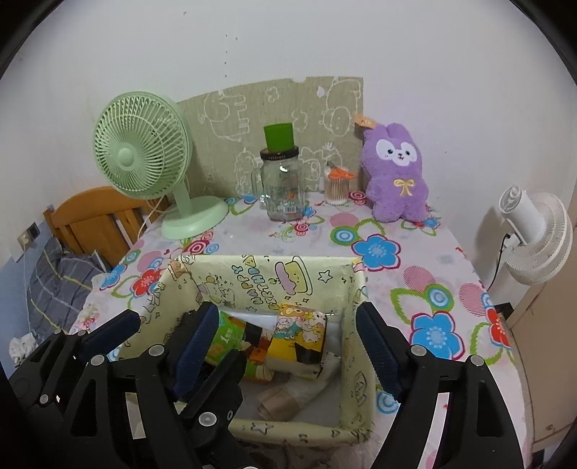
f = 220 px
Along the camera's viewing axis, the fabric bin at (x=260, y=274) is 9 inches out.
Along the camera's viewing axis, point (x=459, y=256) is 12 inches out.
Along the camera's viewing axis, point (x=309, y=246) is 15 inches out.
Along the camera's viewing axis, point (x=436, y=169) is 18 inches out.
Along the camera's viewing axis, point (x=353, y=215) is 17 inches out.
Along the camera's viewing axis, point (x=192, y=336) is 3 inches out.
